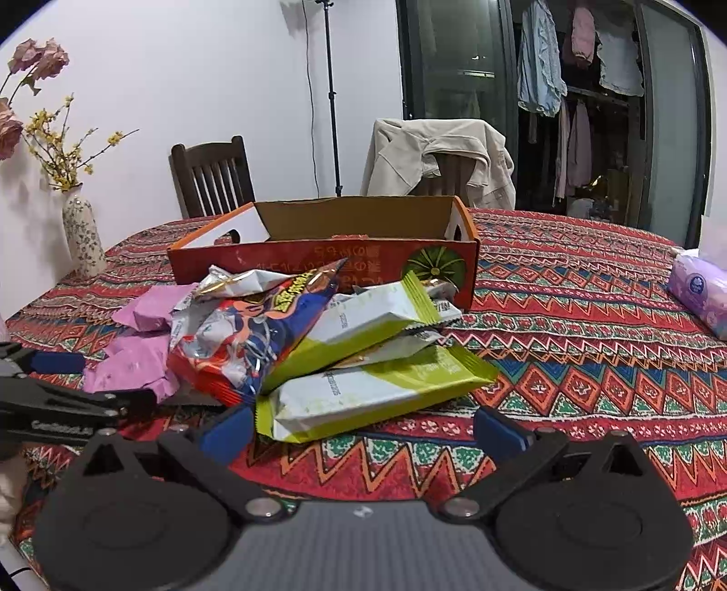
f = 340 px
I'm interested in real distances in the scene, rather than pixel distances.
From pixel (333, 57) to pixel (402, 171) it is 1033 mm.
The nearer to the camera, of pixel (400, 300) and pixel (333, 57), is pixel (400, 300).
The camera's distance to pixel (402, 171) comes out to 1136 mm.
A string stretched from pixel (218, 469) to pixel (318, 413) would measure 114 mm.
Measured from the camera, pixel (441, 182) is 1161 mm away.
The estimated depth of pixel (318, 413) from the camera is 180 mm.
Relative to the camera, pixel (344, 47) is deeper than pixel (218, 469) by 1341 mm.
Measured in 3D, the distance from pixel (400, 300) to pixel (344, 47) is 1967 mm.
